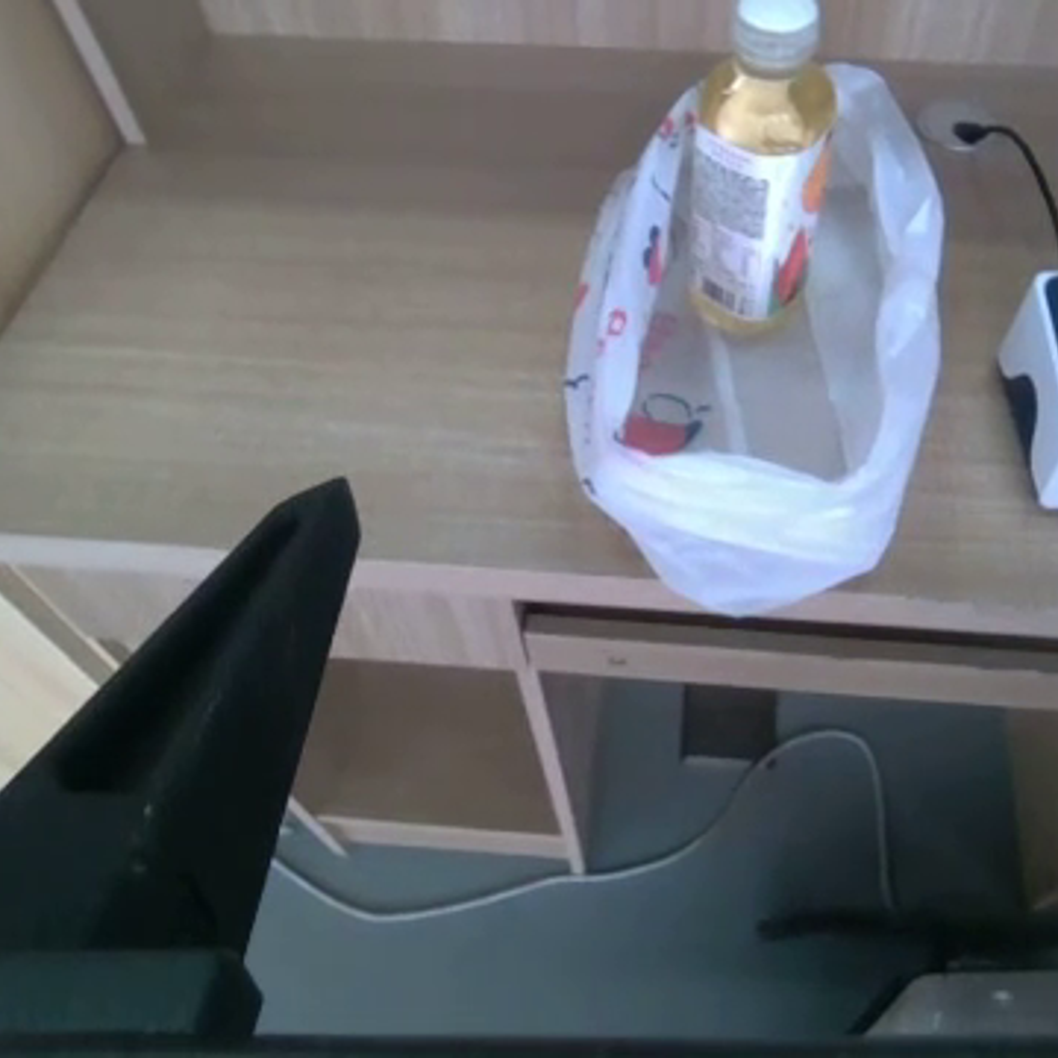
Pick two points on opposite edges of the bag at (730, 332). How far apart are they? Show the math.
True span ≈ 19.2 cm
Edges: (577, 312), (938, 360)
Apparent span = √((938 − 577)² + (360 − 312)²) = 364 px
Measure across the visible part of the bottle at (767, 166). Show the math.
True span ≈ 6.8 cm
Edges: (694, 156), (825, 175)
Apparent span = √((825 − 694)² + (175 − 156)²) = 132 px
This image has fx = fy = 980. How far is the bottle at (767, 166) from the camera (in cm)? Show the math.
Depth = focal length × true span / apparent span = 980 × 6.8 / 132 = 50.5 cm
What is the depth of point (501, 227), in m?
0.632
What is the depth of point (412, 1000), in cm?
103.8
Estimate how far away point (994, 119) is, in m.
0.700
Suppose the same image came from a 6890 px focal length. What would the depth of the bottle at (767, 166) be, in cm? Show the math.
Depth = focal length × true span / apparent span = 6890 × 6.8 / 132 = 354.9 cm
